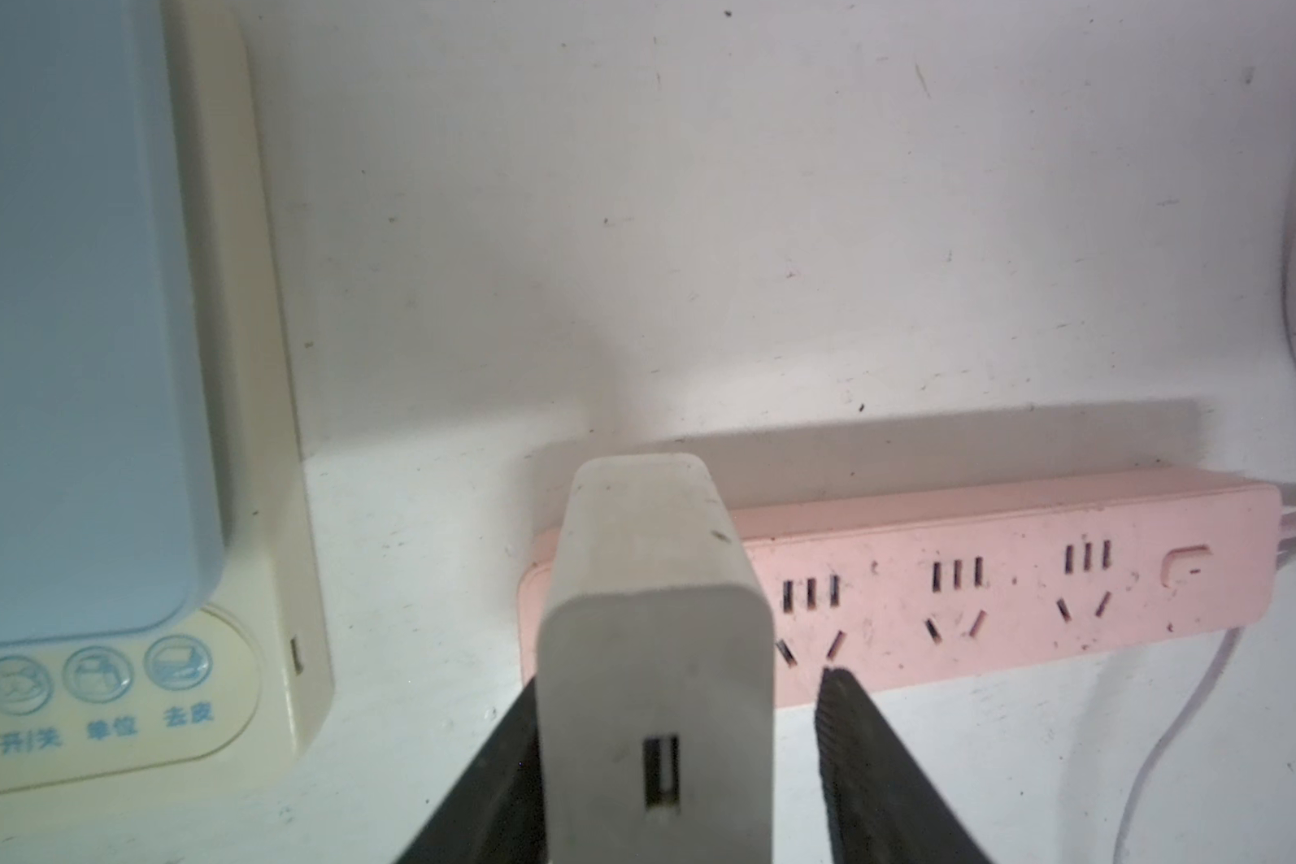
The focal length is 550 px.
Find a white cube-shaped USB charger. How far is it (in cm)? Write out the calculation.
Pixel: (654, 632)
Endpoints: (539, 669), (771, 669)
Apparent span = 771 − 539 = 232 px
True span ≈ 3.0 cm
Depth = focal length × true span ÷ apparent span = 550 × 3.0 ÷ 232 = 7.1 cm
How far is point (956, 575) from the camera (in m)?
0.150
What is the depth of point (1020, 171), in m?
0.169
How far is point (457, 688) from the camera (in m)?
0.153
